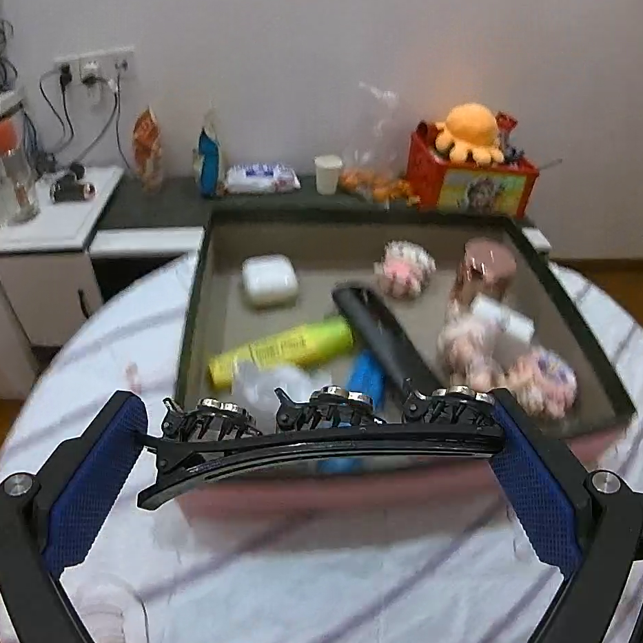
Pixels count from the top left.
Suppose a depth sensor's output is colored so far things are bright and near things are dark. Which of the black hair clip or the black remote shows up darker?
the black hair clip
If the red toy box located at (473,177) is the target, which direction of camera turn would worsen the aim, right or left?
left
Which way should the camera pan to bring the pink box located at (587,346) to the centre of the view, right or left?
right
